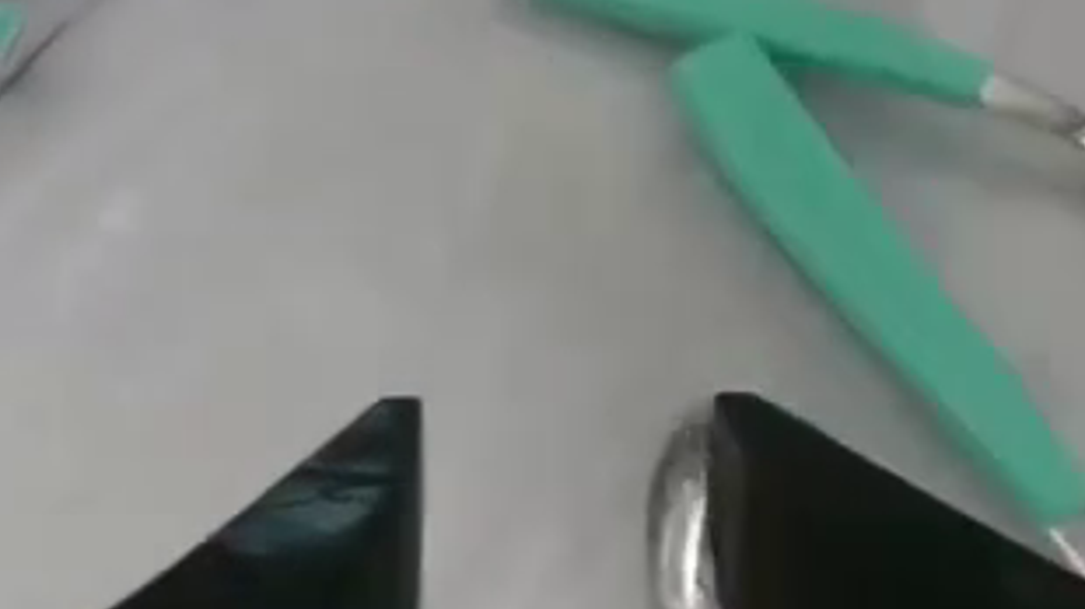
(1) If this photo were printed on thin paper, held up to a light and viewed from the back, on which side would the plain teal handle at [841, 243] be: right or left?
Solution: left
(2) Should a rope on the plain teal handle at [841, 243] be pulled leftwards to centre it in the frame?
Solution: yes
